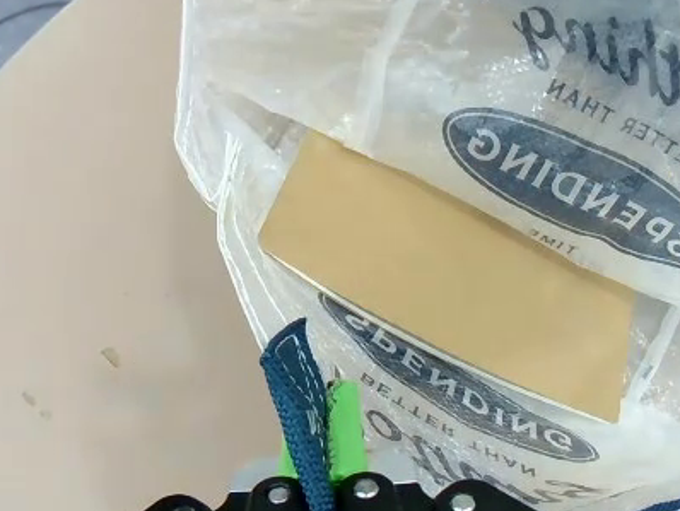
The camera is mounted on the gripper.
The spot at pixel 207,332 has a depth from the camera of 34 centimeters.
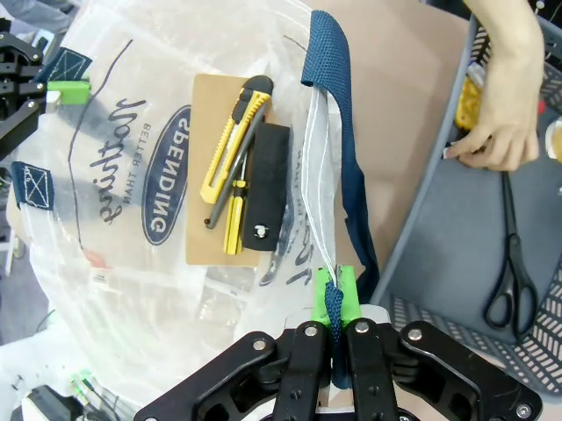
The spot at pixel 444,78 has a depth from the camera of 30 centimeters.
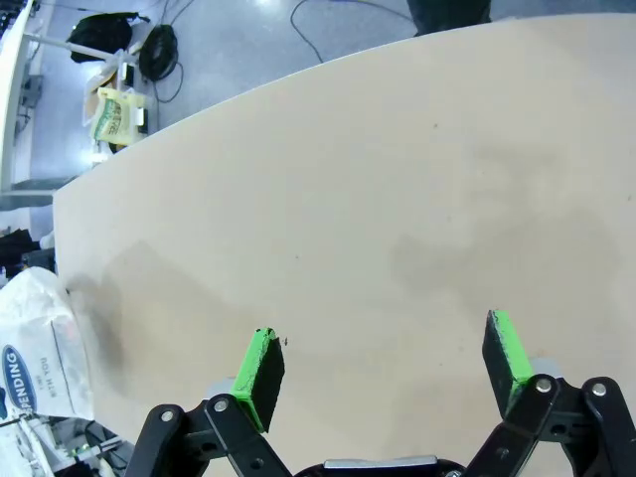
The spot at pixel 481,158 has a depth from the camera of 30 centimeters.
